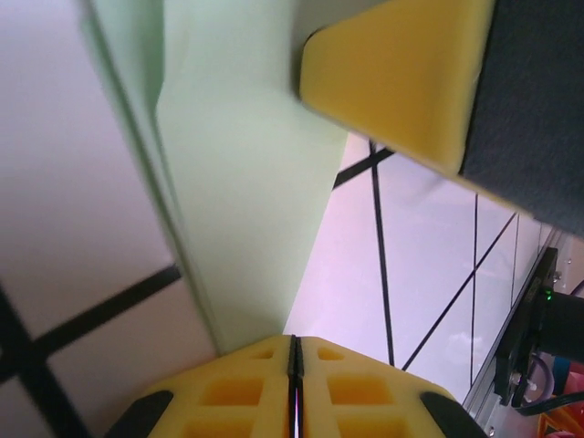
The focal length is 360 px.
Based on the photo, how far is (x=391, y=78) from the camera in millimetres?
68

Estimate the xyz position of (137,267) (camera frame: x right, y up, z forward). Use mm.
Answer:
(-28, -8, 65)

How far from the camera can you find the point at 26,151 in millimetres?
51

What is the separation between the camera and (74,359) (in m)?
0.060

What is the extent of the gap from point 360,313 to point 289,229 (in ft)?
0.167

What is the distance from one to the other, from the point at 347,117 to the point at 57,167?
54 mm

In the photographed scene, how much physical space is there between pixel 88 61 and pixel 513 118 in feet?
0.229

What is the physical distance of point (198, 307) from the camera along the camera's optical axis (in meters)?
0.076

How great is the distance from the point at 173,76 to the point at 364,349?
0.111 metres

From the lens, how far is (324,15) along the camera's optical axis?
8.9cm

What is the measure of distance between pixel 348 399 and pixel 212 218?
46 millimetres

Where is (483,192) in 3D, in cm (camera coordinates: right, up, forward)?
(3.7, 0.6, 6.9)

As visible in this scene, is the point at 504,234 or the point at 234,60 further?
the point at 504,234

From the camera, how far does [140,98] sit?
0.200 feet

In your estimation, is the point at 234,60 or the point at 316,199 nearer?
the point at 234,60

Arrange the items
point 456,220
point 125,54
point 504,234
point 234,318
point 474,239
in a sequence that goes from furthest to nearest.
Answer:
point 504,234 > point 474,239 > point 456,220 > point 234,318 > point 125,54

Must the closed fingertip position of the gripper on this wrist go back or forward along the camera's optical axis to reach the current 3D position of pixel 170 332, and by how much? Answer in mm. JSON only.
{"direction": "back", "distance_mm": 21}

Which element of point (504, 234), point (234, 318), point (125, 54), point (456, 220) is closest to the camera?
point (125, 54)

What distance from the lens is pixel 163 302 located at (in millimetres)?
70

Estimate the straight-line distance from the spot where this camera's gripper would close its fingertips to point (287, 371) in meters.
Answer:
0.023

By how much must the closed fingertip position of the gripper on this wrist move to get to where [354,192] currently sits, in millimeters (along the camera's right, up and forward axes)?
(18, 43, 18)

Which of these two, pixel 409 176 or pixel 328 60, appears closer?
pixel 328 60

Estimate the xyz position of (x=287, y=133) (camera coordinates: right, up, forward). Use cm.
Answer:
(-0.1, 2.1, 8.7)

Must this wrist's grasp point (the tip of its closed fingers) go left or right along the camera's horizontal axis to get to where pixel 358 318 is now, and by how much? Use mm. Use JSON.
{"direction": "right", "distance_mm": 22}

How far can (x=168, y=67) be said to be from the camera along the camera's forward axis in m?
0.063

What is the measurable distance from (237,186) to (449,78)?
0.150 feet

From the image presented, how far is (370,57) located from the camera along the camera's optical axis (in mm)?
70
